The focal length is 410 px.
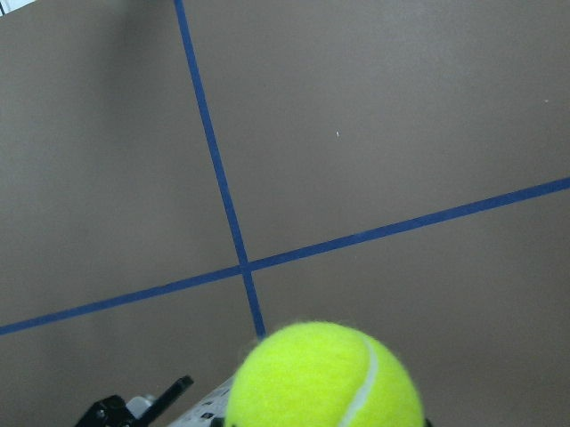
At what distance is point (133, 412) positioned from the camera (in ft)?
0.857

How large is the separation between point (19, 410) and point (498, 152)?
0.594m

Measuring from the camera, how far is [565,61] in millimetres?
382

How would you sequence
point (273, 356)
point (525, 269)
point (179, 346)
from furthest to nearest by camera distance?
1. point (179, 346)
2. point (525, 269)
3. point (273, 356)

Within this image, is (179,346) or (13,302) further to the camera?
(13,302)

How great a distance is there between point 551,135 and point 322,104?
218 millimetres

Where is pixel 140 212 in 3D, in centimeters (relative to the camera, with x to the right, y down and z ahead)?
(-16.3, 0.0, 46.4)

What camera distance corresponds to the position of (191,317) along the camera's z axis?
44.0 centimetres

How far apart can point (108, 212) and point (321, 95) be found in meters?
0.274

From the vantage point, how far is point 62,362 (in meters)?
0.469

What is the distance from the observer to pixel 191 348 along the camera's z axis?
0.437m

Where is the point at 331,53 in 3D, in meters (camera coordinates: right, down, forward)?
(0.049, -0.167, 0.433)

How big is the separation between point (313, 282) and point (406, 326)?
0.098m

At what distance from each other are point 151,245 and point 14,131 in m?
0.241

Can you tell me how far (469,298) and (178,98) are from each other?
1.212 feet

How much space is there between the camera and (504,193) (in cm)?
38.4

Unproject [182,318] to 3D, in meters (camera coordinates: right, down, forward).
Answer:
(-0.111, 0.114, 0.442)

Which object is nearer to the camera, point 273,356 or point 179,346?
point 273,356

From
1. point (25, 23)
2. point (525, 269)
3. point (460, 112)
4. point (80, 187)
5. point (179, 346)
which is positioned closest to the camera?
point (525, 269)

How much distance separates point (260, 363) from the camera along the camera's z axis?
5.47 inches

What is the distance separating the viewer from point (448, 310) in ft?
1.263

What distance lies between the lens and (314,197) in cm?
42.2

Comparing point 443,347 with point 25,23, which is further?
point 25,23
